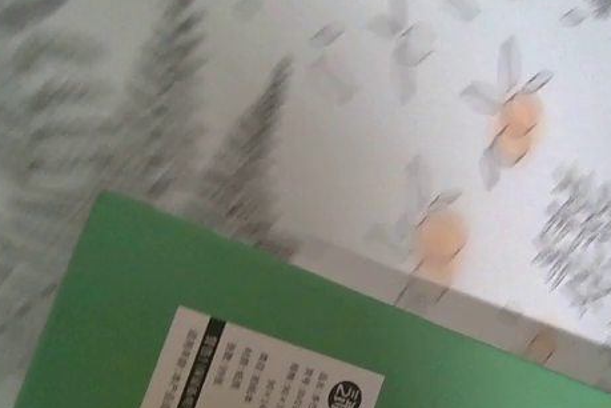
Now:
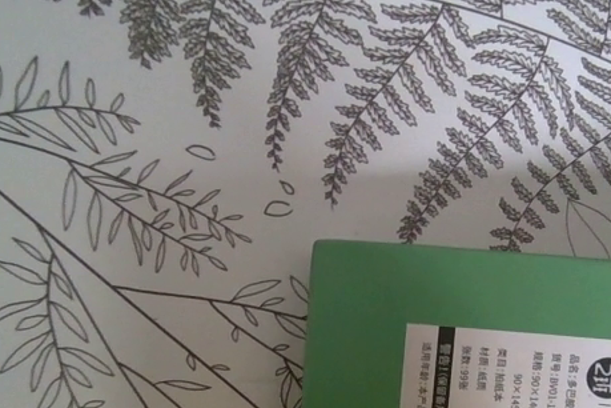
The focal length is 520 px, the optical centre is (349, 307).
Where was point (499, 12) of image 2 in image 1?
out of view
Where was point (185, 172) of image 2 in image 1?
out of view
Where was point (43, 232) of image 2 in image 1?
out of view
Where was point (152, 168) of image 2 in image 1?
out of view
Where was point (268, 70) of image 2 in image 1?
out of view
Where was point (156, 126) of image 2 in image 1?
out of view
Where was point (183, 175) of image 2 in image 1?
out of view
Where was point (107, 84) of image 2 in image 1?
out of view
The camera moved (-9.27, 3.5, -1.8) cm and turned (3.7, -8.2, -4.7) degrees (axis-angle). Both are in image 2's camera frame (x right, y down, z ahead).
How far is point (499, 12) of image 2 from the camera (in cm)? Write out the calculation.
In image 1: out of view, so can't triangulate
Depth by eye: about 10.5 cm
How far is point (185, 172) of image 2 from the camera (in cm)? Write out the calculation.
In image 1: out of view, so can't triangulate
Depth by eye: about 9.3 cm
